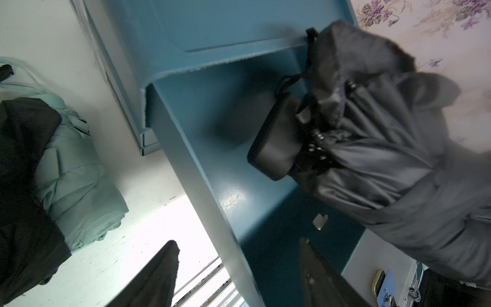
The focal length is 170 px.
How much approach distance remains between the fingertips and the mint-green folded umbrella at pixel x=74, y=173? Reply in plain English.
The along-axis distance from the fingertips to the mint-green folded umbrella at pixel x=74, y=173 works out to 8.6 centimetres.
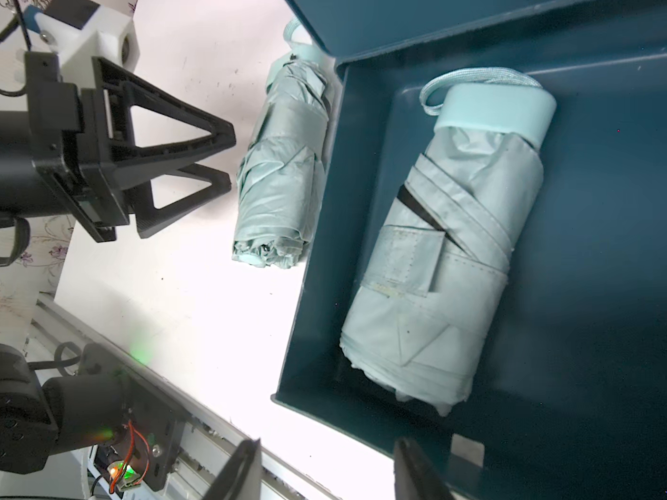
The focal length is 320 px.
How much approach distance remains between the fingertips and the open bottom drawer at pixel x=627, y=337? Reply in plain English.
The along-axis distance from the fingertips to the open bottom drawer at pixel x=627, y=337 works out to 5.4 centimetres.
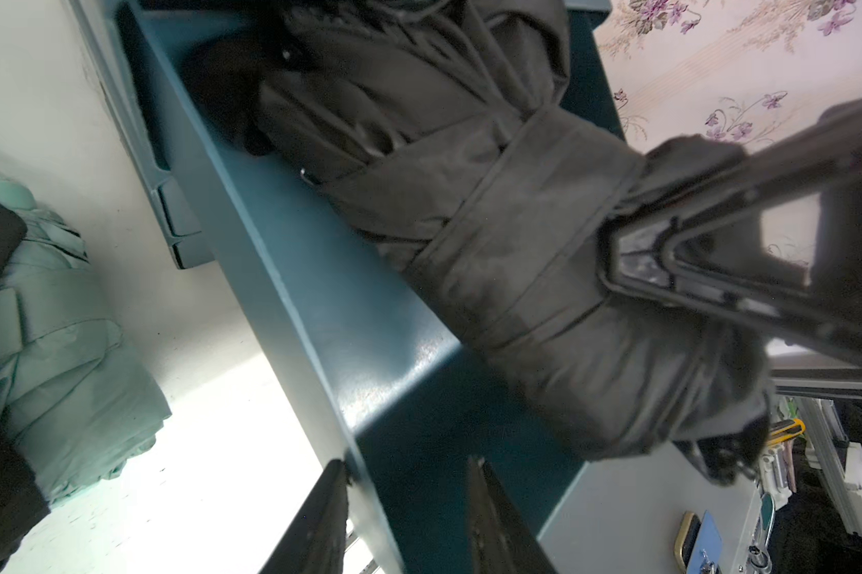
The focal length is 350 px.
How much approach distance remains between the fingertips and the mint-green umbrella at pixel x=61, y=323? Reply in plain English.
The along-axis distance from the fingertips to the mint-green umbrella at pixel x=61, y=323 works out to 8.4 centimetres.
